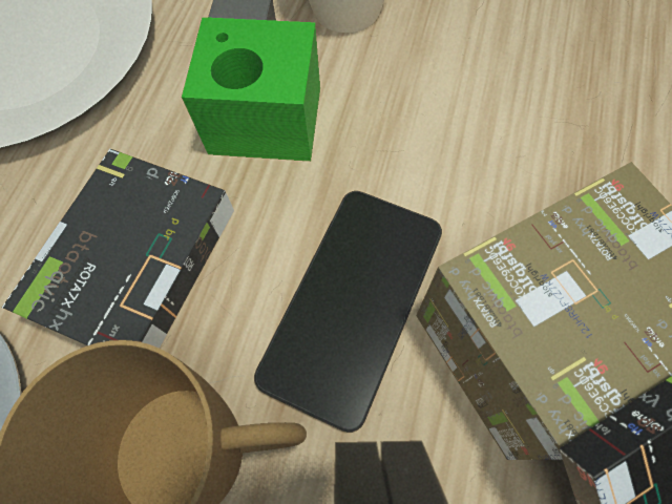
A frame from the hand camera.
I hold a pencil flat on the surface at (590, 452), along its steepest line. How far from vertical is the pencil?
40°
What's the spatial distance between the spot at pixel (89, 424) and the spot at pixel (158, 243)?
11.7 cm
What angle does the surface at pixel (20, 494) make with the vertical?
1°
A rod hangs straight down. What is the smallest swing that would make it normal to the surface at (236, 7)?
0°
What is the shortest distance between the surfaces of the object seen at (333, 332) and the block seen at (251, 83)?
4.3 cm
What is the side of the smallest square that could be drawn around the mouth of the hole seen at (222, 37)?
0.9 cm
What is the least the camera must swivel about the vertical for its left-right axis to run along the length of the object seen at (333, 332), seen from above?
65°
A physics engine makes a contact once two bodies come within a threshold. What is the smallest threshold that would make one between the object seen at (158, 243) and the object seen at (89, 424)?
1.5 cm
